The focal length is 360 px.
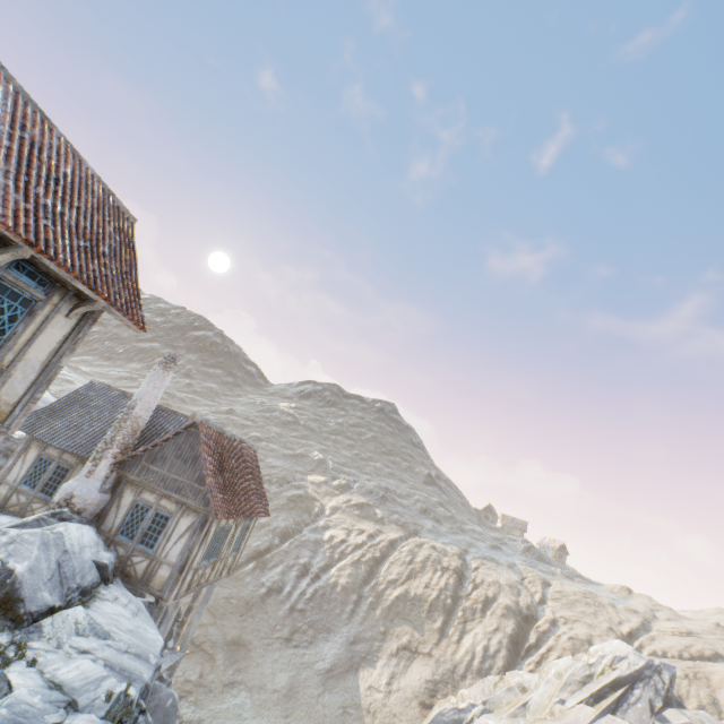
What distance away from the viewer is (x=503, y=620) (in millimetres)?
37125

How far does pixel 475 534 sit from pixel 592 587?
20382 millimetres

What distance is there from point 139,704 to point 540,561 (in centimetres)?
7631

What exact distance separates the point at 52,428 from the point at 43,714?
1258 cm

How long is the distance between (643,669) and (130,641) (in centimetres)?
3040

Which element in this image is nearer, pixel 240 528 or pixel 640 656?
pixel 240 528

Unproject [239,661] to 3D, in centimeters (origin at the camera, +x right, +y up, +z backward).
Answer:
(-918, -2237, -2706)

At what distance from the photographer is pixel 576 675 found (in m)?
25.4

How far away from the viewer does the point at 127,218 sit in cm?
1002

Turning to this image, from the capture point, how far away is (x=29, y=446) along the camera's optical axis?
1515 centimetres

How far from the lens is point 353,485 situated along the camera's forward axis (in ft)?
228

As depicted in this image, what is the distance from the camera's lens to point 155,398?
15.0 meters

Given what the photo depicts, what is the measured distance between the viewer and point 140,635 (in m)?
9.69

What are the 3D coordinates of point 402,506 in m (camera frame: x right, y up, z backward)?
(7.55, -27.12, -68.06)

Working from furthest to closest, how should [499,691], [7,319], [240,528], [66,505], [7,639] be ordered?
1. [499,691]
2. [240,528]
3. [66,505]
4. [7,639]
5. [7,319]

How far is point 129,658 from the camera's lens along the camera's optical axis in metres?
8.32

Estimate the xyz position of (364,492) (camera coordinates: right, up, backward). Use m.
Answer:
(0.52, -23.89, -66.19)

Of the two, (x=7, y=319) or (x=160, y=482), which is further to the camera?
(x=160, y=482)

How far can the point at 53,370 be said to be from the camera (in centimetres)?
750

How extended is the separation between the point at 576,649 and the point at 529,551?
39732mm

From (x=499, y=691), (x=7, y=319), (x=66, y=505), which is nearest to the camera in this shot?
(x=7, y=319)

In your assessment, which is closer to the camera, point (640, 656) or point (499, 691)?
point (640, 656)

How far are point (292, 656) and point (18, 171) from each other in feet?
115
